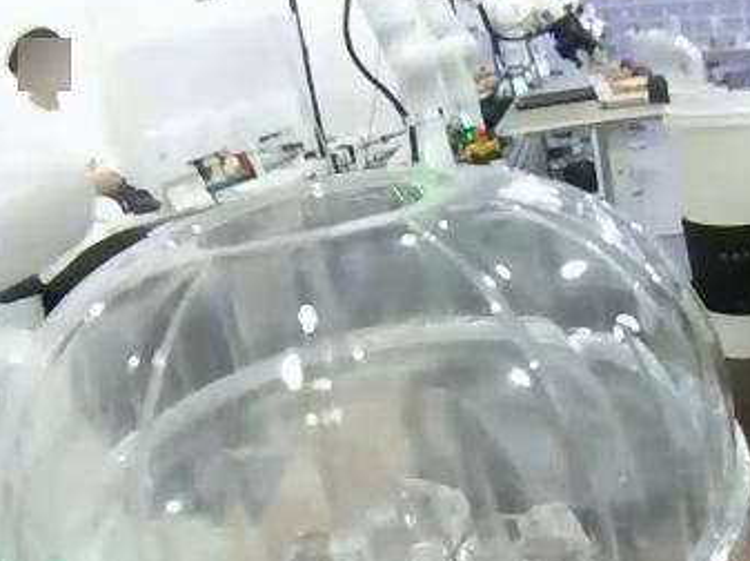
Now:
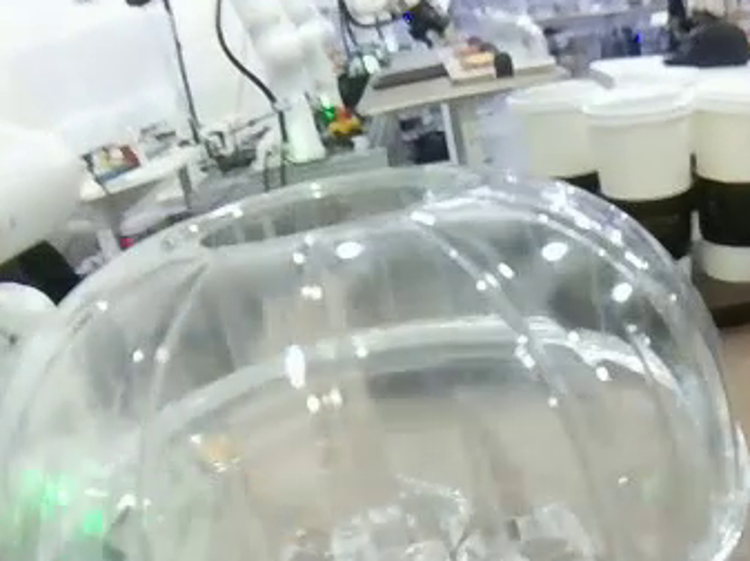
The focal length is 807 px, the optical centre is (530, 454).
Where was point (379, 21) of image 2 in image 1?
[523, 34]
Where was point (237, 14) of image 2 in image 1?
[366, 19]
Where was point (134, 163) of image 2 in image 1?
[250, 173]
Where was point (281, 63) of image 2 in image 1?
[414, 74]
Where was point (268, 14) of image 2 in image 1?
[400, 20]
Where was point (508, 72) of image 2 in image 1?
[662, 97]
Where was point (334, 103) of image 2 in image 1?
[475, 123]
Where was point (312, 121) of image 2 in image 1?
[447, 140]
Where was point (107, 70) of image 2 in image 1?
[227, 73]
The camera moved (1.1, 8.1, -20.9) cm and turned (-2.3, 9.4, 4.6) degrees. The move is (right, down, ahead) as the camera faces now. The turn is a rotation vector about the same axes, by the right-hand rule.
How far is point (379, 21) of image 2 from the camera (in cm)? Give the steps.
In image 1: (523, 34)
Lens distortion: too large to triangulate
Depth: about 214.4 cm
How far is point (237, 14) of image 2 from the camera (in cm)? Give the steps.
In image 1: (366, 19)
Lens distortion: too large to triangulate
Depth: about 197.2 cm
